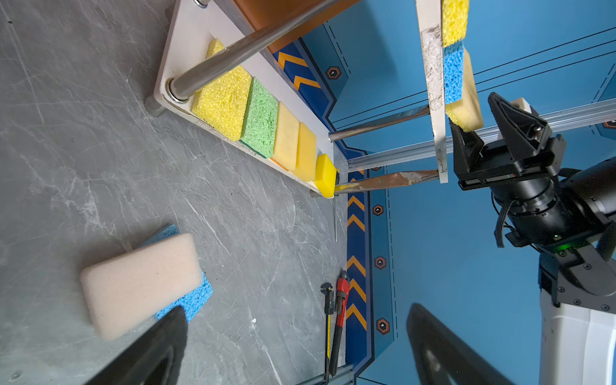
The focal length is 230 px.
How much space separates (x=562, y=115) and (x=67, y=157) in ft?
3.82

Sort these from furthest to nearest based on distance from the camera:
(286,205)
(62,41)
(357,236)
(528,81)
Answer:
(357,236), (528,81), (286,205), (62,41)

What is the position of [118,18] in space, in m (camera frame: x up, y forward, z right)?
(0.218, 0.287, -0.254)

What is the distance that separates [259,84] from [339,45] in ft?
1.07

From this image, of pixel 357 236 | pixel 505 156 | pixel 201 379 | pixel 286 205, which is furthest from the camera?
pixel 357 236

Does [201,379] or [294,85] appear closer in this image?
[201,379]

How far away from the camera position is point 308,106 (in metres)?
0.79

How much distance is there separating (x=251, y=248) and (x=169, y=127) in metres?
0.25

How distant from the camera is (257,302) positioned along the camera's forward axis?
0.44m

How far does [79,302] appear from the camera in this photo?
22.7cm

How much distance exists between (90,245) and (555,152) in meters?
0.53

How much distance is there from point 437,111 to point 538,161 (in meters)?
0.13

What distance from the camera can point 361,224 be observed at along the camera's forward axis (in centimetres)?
96.2

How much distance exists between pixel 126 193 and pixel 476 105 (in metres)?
0.47

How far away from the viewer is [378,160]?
1002 millimetres

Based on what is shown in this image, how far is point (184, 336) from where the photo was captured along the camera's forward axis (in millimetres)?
90

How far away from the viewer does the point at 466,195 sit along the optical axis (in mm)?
818

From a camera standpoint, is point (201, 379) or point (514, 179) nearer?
point (514, 179)

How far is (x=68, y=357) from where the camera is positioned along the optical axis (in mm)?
216

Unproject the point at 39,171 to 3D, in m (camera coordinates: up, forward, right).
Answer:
(0.019, 0.211, -0.266)

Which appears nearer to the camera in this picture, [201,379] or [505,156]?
[505,156]

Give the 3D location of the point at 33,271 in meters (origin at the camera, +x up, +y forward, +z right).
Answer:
(-0.070, 0.202, -0.259)

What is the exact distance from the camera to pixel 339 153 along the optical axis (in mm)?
970
